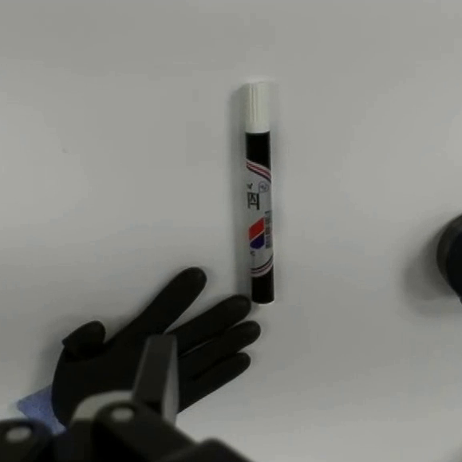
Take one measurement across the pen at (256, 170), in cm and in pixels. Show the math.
True span ≈ 14.4 cm
Edges: (255, 83), (260, 303)
Apparent span = √((260 - 255)² + (303 - 83)²) = 220 px
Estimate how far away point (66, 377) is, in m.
0.421
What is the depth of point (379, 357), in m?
0.438
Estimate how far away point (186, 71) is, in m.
0.352
